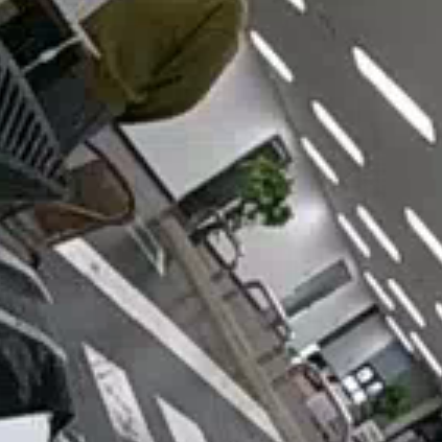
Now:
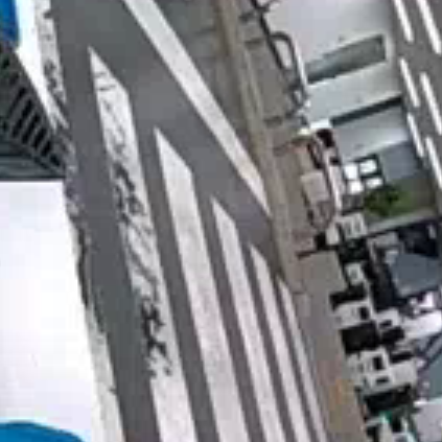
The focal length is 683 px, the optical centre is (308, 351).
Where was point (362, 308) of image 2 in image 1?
out of view
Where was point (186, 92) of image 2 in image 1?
[177, 354]
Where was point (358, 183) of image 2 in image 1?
[361, 392]
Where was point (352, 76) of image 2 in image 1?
[326, 300]
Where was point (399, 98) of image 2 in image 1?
[375, 307]
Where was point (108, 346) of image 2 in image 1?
out of view
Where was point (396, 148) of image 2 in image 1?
[386, 351]
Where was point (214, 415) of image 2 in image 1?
out of view
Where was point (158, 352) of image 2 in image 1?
out of view
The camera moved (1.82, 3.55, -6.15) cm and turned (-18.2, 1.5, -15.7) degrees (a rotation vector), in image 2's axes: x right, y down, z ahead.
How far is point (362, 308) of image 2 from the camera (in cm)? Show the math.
In image 1: out of view, so can't triangulate
Depth by eye ≈ 764.4 cm
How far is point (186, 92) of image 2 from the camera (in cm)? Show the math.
In image 1: (177, 354)
Lens distortion: small
Without the rotation = (177, 354) rotated by (18.2, -1.5, 15.7) degrees = (185, 90)
Parallax in y = 90 - 92 = -2 px, too small to triangulate
Depth by eye ≈ 497.9 cm
